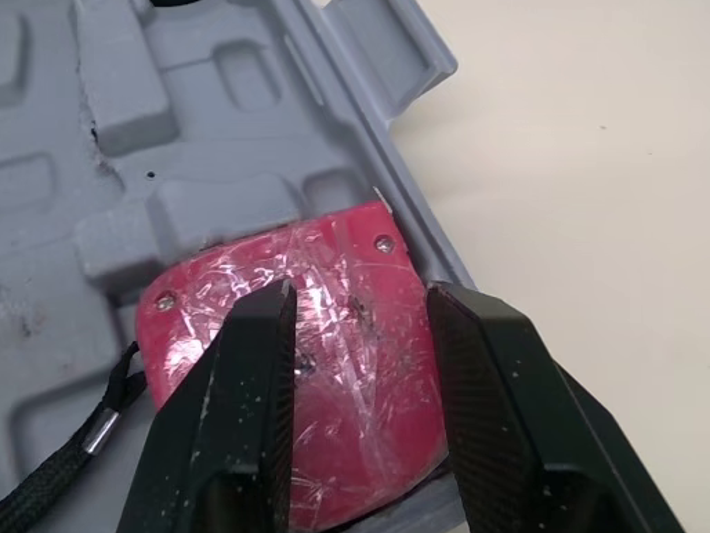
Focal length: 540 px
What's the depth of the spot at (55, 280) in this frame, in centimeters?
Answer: Around 11.6 cm
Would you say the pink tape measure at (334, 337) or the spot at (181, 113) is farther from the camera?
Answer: The spot at (181, 113)
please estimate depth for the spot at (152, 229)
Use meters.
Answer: Around 0.116 m
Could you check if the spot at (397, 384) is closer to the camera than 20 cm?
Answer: Yep
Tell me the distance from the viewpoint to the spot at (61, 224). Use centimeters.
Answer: Around 12.3 cm
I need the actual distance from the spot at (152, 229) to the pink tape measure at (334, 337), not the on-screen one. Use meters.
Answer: Around 0.048 m
